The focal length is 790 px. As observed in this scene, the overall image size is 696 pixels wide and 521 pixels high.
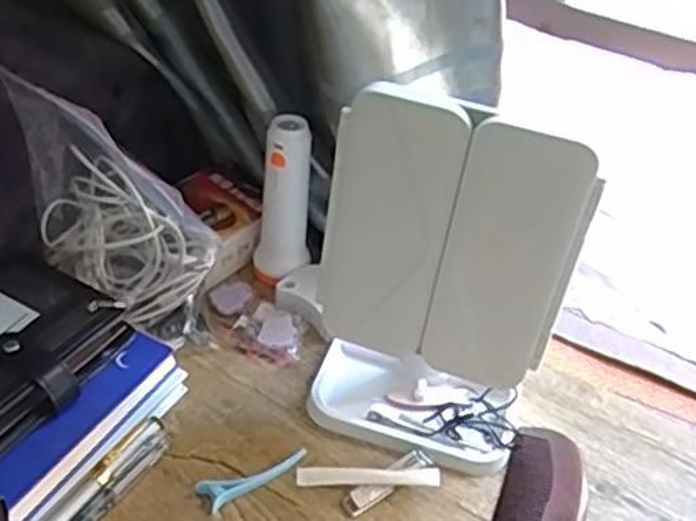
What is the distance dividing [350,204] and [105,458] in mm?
220

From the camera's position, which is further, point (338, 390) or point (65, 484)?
point (338, 390)

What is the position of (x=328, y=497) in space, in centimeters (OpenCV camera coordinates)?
(-1.2, 14.9, 49.8)

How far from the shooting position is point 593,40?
117.6cm

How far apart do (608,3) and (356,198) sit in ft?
2.867

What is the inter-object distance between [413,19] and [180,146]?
0.252 metres

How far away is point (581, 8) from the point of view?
1.169m

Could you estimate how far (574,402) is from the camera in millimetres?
582

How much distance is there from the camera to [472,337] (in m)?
0.486

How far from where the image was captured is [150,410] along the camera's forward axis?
1.711 feet

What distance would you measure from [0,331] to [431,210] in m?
0.281

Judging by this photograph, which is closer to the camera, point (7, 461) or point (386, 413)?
point (7, 461)

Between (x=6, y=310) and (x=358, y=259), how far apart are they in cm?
23.2

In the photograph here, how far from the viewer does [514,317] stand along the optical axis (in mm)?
469

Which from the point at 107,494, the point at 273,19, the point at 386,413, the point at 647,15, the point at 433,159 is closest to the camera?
the point at 433,159

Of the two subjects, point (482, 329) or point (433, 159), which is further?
point (482, 329)

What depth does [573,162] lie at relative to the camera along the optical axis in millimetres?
405

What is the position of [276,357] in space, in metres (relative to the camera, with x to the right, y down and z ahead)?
(-0.053, 0.072, 0.587)

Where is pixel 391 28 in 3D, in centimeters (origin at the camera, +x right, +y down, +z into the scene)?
(2.9, -15.2, 51.6)

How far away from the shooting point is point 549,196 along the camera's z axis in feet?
1.386

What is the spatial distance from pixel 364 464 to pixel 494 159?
22.2 centimetres

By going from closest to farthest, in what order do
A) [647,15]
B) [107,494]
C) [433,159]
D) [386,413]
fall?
[433,159] < [107,494] < [386,413] < [647,15]

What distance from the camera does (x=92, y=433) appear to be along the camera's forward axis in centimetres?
47.8
